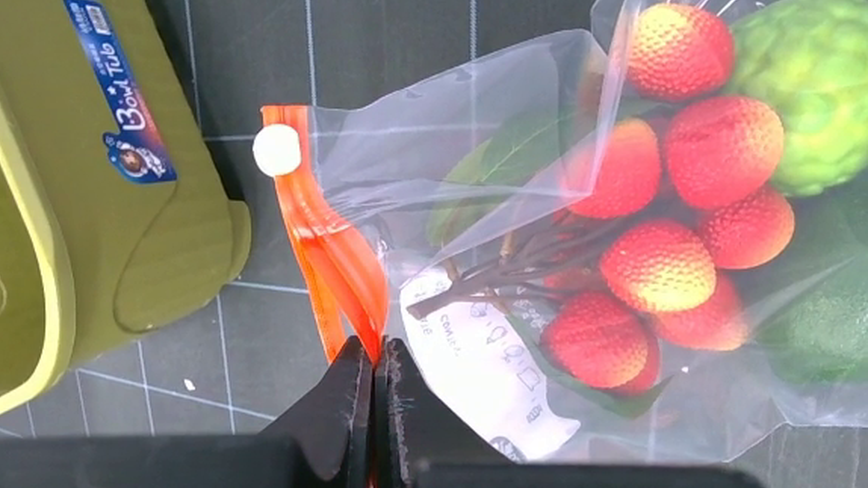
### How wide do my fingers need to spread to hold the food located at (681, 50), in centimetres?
4.4 centimetres

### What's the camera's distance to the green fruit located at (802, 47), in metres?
0.243 metres

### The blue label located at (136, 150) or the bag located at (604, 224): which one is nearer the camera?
the bag

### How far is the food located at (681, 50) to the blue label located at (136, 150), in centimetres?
29.1 centimetres

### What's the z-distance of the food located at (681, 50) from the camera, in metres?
0.265 metres

